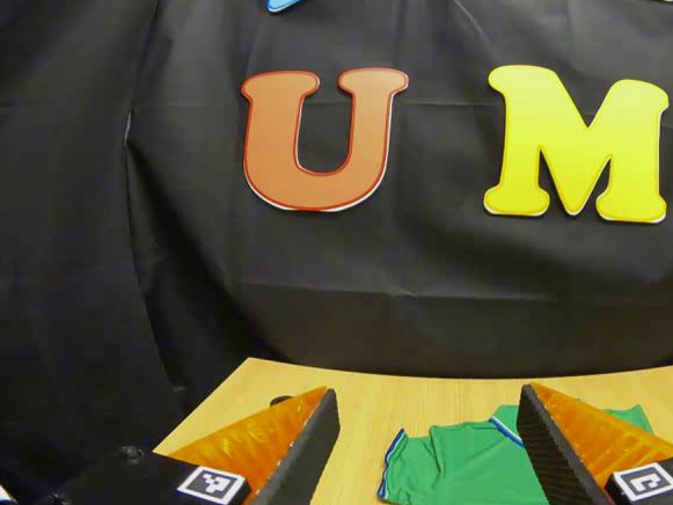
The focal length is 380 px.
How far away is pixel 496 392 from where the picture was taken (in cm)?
55.7

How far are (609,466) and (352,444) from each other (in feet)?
1.497

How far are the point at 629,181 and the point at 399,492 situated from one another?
649mm

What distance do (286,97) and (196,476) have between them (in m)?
0.670

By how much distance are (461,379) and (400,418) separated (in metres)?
0.171

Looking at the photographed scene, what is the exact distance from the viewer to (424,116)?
22.20 inches

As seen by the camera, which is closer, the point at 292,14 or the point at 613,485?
the point at 613,485

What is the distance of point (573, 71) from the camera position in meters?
0.474

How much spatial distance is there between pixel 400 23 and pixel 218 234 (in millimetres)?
555

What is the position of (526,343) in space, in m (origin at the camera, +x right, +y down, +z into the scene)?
(0.330, 0.191, 0.579)

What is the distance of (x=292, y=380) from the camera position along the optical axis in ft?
2.073

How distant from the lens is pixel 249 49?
637 millimetres

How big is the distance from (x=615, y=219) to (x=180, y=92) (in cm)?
87.6

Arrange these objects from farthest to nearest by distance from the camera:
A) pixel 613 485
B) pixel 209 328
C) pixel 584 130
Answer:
1. pixel 209 328
2. pixel 584 130
3. pixel 613 485

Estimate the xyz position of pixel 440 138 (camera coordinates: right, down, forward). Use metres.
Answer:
(0.164, -0.214, 0.562)

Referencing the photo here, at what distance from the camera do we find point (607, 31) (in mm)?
434

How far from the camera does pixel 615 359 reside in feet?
1.751

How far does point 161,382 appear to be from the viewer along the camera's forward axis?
2.395ft

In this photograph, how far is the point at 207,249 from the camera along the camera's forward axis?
691 mm

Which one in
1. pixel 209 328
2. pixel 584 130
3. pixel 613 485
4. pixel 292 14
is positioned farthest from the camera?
pixel 209 328

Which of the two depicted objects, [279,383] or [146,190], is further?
[146,190]

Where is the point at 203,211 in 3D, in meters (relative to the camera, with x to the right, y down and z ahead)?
(-0.260, -0.085, 0.677)

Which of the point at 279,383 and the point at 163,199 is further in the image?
the point at 163,199
